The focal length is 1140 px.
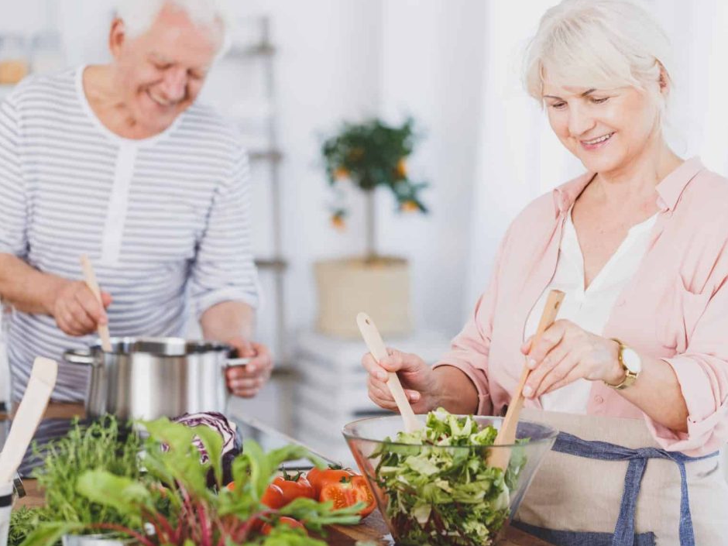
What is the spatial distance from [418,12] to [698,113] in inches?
71.1

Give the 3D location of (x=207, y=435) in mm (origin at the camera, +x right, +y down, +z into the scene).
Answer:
(-178, 184, 1292)

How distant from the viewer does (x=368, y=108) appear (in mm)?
4793

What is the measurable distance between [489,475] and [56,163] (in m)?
1.59

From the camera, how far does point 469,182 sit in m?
4.82

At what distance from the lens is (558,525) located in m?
1.77

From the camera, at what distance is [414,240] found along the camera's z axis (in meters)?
4.85

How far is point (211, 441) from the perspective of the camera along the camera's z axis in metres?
1.30

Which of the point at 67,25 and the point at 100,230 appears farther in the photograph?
the point at 67,25

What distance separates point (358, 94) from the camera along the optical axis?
4805 millimetres

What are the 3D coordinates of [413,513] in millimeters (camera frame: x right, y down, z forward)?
(61, 298, 1416)

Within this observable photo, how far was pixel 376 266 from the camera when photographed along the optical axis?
4359mm

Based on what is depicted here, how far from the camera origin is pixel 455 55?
4.78m

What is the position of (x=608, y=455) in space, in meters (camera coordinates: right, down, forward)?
(0.37, 0.28, 1.74)

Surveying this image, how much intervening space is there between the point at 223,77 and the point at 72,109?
202 centimetres

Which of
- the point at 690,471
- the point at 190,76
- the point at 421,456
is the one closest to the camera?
the point at 421,456

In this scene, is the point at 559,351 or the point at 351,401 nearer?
the point at 559,351

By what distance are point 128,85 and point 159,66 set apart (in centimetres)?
11

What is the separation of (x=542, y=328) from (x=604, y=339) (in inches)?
4.3

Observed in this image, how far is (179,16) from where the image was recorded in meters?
2.47

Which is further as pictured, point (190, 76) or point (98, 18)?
point (98, 18)

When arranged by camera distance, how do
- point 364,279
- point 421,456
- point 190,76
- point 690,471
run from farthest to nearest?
point 364,279, point 190,76, point 690,471, point 421,456

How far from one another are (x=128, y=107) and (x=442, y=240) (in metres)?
2.44
